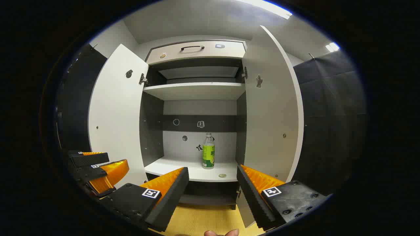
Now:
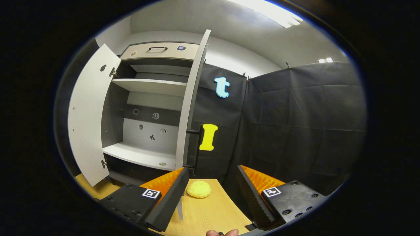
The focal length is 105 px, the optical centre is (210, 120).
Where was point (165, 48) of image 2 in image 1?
[201, 46]
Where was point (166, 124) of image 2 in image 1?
[215, 131]
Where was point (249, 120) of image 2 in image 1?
hidden
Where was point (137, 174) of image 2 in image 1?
[185, 189]
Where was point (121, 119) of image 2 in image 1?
[160, 132]
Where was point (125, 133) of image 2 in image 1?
[166, 147]
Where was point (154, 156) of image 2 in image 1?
[209, 168]
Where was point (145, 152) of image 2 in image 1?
[196, 165]
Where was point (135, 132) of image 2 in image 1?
[179, 144]
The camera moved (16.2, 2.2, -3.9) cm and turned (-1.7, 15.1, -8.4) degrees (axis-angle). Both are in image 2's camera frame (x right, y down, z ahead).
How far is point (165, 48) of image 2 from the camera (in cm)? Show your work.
Match in image 1: (201, 46)
Lens distortion: too large to triangulate
Estimated depth ≈ 40.7 cm
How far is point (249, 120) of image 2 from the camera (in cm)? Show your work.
Match in image 1: hidden, so can't triangulate
Estimated depth ≈ 111.7 cm
